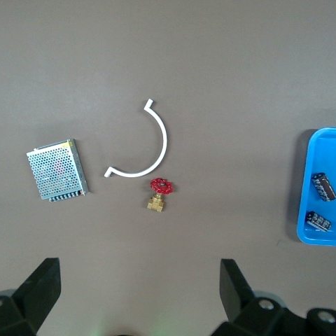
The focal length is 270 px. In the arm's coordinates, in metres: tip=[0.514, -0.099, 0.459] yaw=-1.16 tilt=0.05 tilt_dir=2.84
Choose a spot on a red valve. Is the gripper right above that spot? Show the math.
Red valve: pixel (160, 188)
Spot straight below the gripper: (159, 172)
Error right in the image ≈ 0.003 m
Error up in the image ≈ -0.030 m
Image right, in the arm's axes = (cos(yaw), sin(yaw)) = (cos(-1.16), sin(-1.16)) = (0.399, -0.917)
Image up, in the arm's axes = (-sin(yaw), cos(yaw)) = (0.917, 0.399)
Move = error right × image right + error up × image up = 0.003 × (0.399, -0.917) + (-0.030) × (0.917, 0.399) = (-0.026, -0.015) m
Target = tip + move = (0.514, -0.099) + (-0.026, -0.015) = (0.488, -0.114) m
Length of the move = √((-0.026)² + (-0.015)²) = 0.030 m
Lined up (within 0.02 m)? 0.030 ≥ 0.02, so no
